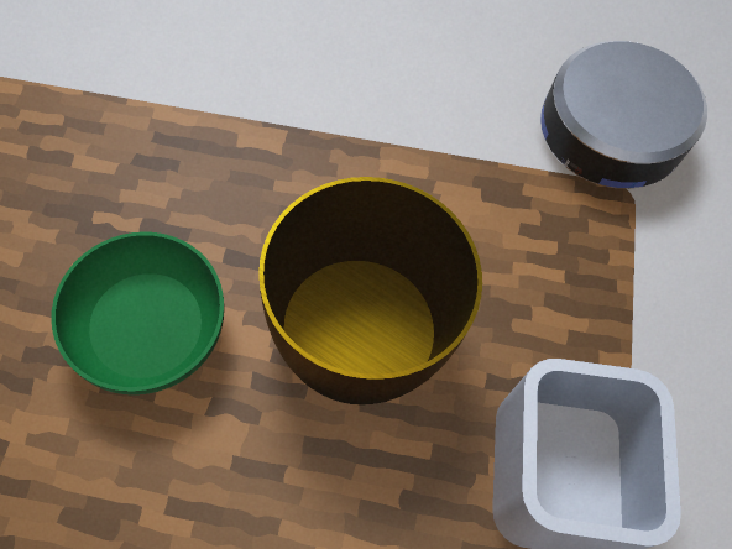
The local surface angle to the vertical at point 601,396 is 0 deg.
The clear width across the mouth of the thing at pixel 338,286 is 96 millimeters.
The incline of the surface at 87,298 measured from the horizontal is 43 deg.
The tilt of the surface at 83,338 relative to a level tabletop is 39 deg.
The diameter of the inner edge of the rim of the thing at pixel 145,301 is 82 millimeters.
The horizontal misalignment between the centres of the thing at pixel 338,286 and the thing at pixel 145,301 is 112 millimeters.
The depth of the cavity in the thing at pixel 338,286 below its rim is 69 millimeters.
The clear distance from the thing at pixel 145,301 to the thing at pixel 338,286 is 22 millimeters.
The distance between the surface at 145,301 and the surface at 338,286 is 103 millimeters.
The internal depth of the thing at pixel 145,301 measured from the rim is 22 millimeters.
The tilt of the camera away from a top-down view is 26 deg.
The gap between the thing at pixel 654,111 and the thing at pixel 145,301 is 210 millimeters.
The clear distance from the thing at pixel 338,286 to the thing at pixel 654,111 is 110 millimeters.
